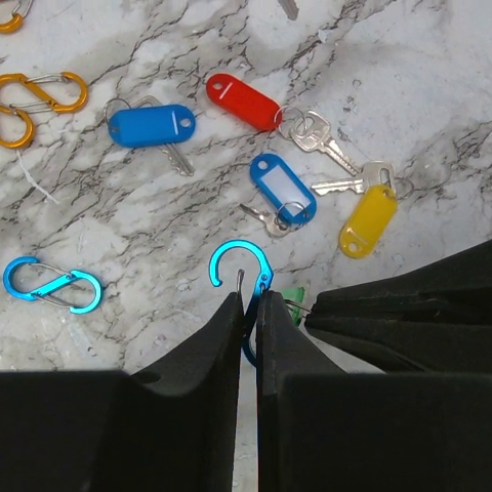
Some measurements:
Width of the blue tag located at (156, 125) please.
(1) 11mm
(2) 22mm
2
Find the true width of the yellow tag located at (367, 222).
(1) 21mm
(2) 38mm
1
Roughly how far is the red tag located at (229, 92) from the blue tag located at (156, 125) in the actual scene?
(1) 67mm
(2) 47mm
2
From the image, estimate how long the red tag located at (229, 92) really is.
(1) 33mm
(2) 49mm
2
